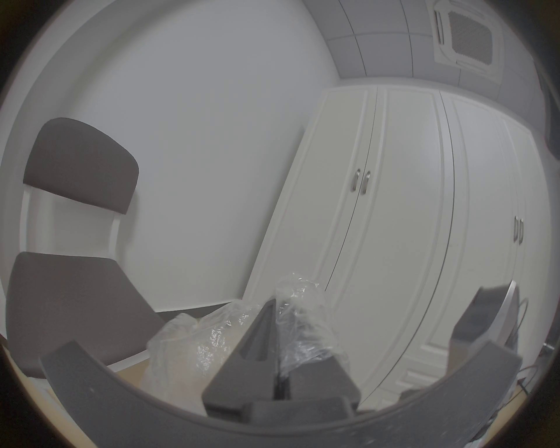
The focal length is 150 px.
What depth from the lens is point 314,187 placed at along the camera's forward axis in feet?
2.334

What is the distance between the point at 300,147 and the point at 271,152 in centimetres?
22.4

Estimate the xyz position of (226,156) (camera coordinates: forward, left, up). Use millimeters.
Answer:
(713, 275, 351)

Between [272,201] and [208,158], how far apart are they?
0.547 meters

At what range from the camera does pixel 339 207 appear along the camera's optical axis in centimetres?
62.5

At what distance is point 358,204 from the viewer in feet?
1.910

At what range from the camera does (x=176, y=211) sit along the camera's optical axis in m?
0.595

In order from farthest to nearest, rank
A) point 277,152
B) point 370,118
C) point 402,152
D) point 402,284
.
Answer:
point 277,152 > point 370,118 > point 402,152 > point 402,284

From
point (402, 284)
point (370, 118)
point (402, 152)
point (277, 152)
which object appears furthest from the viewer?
point (277, 152)

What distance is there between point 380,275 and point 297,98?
1.290m

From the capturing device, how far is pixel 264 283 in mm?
741

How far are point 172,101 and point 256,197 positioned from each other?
691 mm

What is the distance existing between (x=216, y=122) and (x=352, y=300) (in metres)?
0.985

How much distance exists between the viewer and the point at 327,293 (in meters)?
0.569

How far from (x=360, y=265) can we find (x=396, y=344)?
0.346 meters

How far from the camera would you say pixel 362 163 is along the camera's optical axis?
1.987ft

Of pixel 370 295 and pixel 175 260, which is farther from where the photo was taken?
pixel 175 260

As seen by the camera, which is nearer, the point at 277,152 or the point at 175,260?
the point at 175,260

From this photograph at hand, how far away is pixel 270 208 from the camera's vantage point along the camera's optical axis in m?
1.103

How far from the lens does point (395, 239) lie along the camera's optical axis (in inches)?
18.89

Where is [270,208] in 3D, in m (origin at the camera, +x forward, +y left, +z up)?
(1.099, 0.073, 0.115)

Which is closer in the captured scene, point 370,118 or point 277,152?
point 370,118

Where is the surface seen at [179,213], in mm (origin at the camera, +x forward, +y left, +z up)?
(610, 460, 49)
